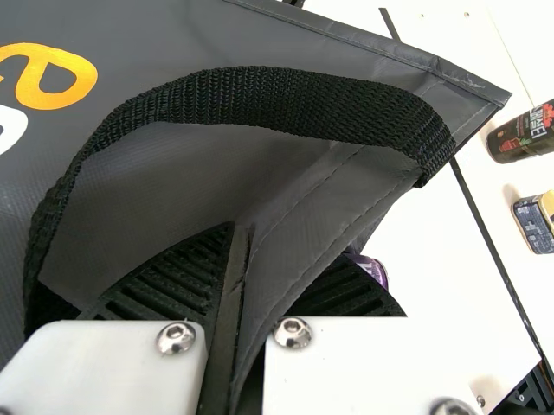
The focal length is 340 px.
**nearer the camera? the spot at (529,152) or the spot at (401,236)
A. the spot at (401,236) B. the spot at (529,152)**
A

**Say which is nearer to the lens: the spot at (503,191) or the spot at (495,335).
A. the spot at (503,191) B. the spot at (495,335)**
B

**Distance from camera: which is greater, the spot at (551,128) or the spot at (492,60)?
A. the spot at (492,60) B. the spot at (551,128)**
A

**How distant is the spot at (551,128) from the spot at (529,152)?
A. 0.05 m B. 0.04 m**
A

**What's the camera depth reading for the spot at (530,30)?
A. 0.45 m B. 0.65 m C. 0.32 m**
B

